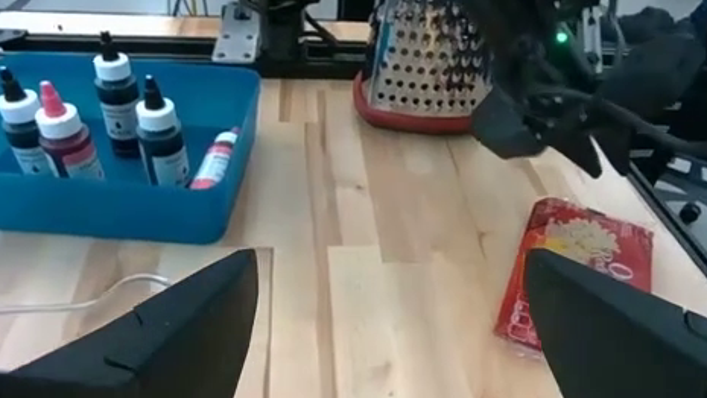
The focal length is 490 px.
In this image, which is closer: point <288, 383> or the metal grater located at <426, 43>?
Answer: It looks like point <288, 383> is nearer.
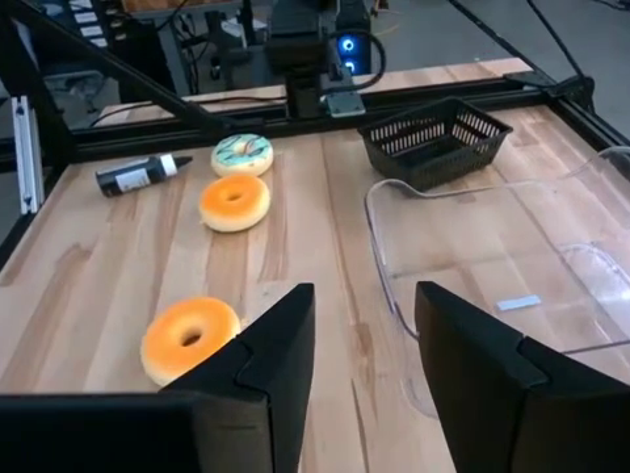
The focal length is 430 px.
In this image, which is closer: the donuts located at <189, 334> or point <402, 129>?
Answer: It looks like the donuts located at <189, 334> is nearer.
